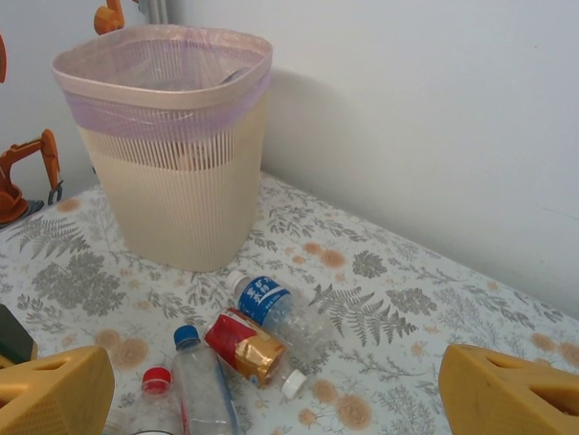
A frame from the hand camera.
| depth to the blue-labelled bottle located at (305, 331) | 46.9 cm |
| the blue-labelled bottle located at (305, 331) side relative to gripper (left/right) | Right |
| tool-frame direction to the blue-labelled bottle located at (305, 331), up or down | Down |
